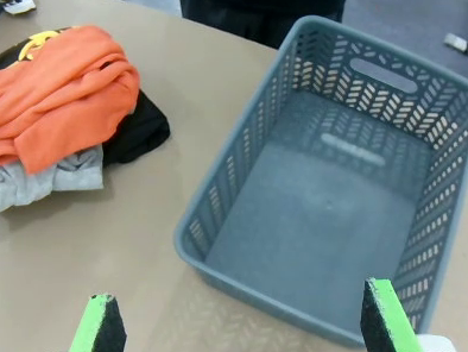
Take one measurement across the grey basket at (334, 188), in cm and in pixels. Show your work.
Actual size ~ 22.1 cm
Edges: (232, 134), (452, 234)
Size in the image = sqrt((452 - 232)**2 + (234 - 134)**2) = 242 px
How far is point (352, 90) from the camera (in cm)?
52.5
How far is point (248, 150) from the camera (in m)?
0.454
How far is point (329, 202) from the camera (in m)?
0.497
